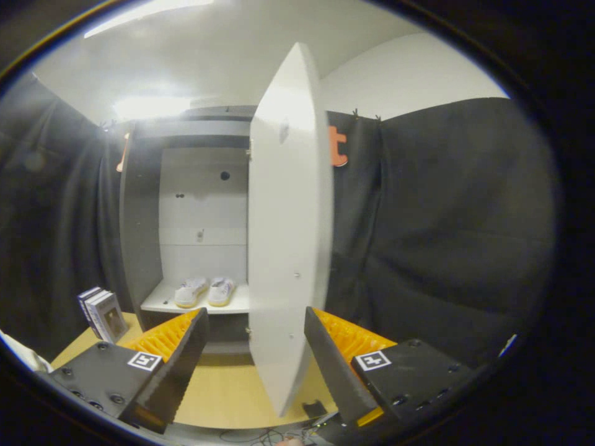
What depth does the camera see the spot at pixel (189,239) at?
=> 70.4 centimetres
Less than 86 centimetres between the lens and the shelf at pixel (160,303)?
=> yes
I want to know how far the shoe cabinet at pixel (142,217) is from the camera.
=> 49.5 centimetres
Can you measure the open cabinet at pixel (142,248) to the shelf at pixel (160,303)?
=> 20.5 centimetres
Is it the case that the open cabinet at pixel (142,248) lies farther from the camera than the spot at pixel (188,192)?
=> no
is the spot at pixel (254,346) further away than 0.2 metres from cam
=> yes
